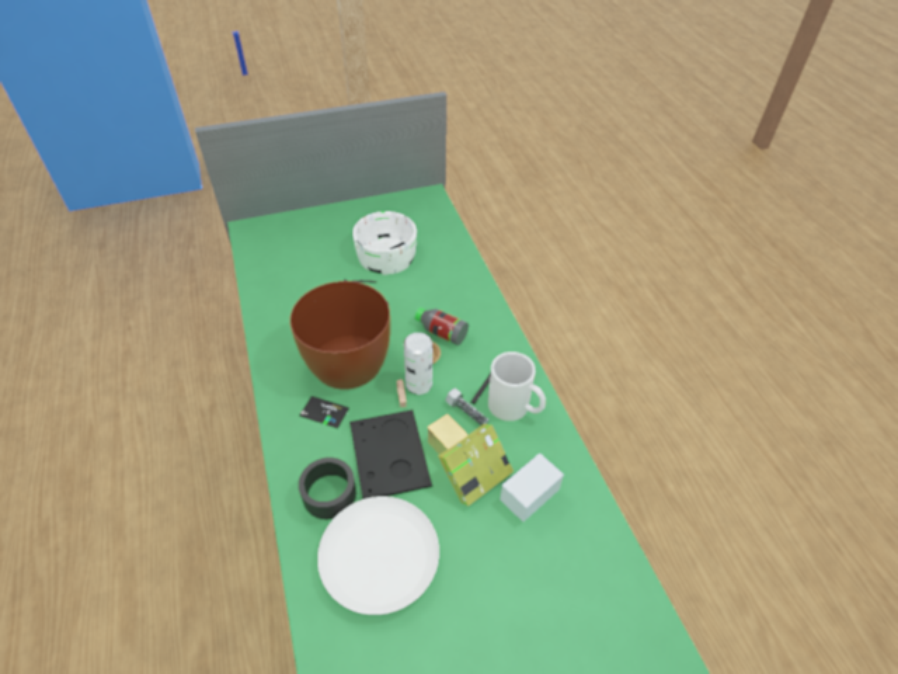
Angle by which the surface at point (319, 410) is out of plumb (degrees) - 90°
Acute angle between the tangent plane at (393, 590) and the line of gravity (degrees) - 90°
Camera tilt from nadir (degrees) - 42°
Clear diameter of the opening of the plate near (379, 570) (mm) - 194 millimetres
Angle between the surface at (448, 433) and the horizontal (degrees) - 1°
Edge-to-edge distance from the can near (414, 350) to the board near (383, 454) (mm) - 40 millimetres
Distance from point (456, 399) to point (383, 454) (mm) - 180 millimetres
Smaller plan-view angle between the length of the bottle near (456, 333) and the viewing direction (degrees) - 60°
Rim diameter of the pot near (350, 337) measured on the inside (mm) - 190 millimetres
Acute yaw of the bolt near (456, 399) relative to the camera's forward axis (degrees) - 46°
